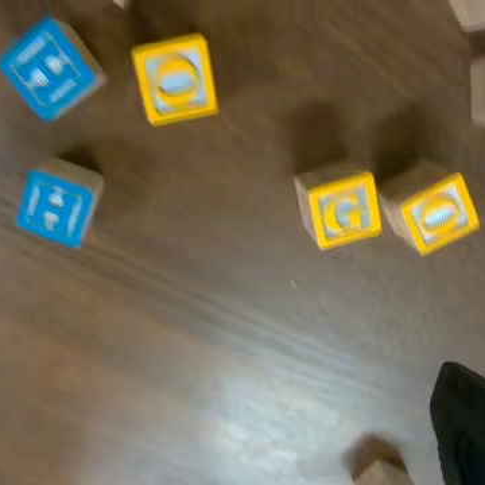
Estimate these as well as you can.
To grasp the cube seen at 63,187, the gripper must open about 3.3 centimeters.
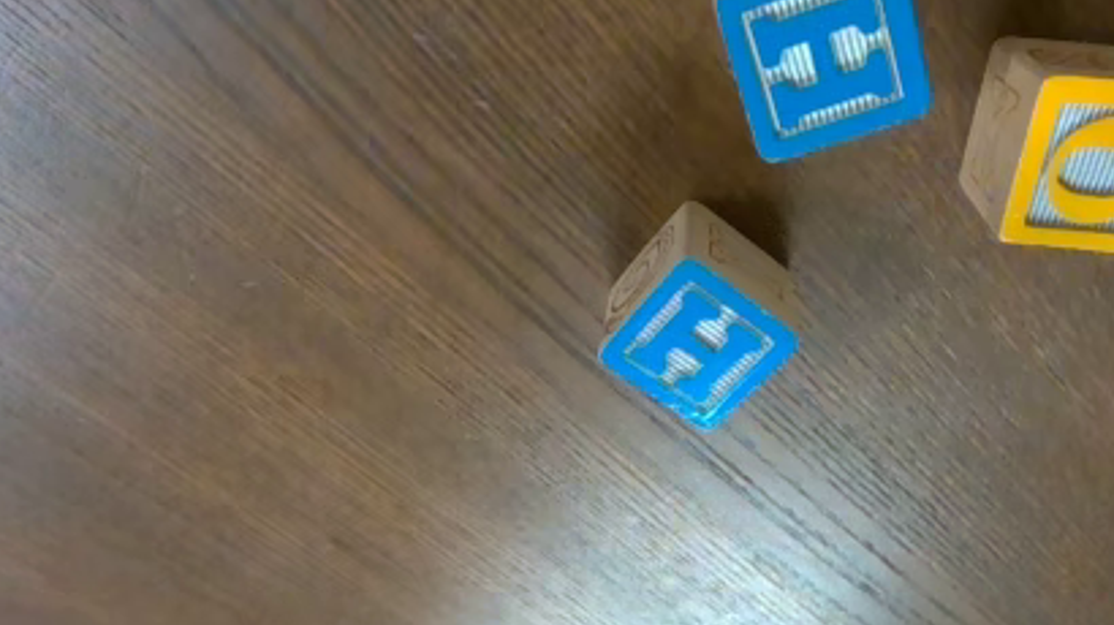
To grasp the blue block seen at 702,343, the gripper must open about 2.9 centimeters.
